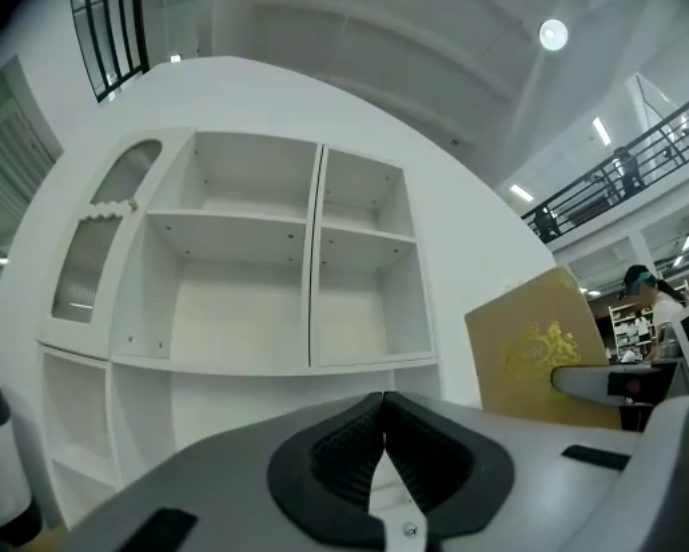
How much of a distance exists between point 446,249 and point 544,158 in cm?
475.7

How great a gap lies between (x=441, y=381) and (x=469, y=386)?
43.2cm

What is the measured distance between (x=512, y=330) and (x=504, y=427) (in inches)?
7.13

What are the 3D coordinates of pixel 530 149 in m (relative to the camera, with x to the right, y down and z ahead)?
(3.760, -2.867, 2.849)

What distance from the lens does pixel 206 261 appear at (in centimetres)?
60.5

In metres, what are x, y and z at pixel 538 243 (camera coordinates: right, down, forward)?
(1.830, -0.366, 1.406)

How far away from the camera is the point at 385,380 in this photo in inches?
23.52

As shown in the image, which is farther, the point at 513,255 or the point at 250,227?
the point at 513,255

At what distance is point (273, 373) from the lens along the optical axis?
320mm

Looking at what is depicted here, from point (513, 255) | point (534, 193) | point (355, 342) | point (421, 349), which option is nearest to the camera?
point (421, 349)

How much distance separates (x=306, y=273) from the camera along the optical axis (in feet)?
1.378

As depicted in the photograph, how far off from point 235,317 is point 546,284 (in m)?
0.695

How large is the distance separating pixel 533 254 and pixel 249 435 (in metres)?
2.037

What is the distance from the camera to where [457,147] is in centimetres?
341.2

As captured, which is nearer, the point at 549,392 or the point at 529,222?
the point at 549,392

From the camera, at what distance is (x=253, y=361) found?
0.535 metres

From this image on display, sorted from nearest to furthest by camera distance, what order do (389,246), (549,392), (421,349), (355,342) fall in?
(549,392)
(421,349)
(389,246)
(355,342)

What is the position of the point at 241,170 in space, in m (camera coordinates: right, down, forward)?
(-0.362, -0.365, 0.645)

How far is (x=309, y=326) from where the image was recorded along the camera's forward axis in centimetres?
37.9

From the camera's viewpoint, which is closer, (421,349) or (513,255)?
(421,349)

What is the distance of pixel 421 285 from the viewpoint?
489mm

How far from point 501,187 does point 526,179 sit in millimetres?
645

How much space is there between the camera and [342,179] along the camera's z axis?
0.698 metres
